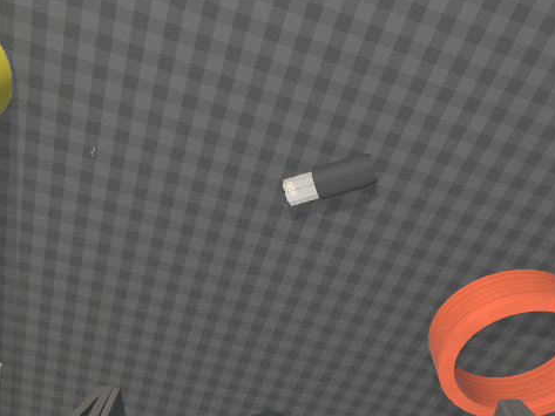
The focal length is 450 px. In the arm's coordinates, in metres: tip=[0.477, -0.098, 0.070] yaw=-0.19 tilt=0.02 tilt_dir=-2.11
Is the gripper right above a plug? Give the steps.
Plug: pixel (331, 179)
Spot straight below the gripper: (308, 179)
Gap right in the image ≈ 0.011 m
Gap up in the image ≈ 0.002 m
Image right, in the arm's axes = (cos(yaw), sin(yaw)) = (cos(-0.19), sin(-0.19)) = (0.982, -0.189)
Image up, in the arm's axes = (-sin(yaw), cos(yaw)) = (0.189, 0.982)
Move = gap right * image right + gap up * image up = 0.011 * (0.982, -0.189) + 0.002 * (0.189, 0.982) = (0.011, 0.000) m
New position = tip + move = (0.477, -0.098) + (0.011, 0.000) = (0.488, -0.098) m
Length of the move = sqrt(0.011^2 + 0.000^2) = 0.011 m
Lined up (within 0.02 m)? 0.011 < 0.02, so yes
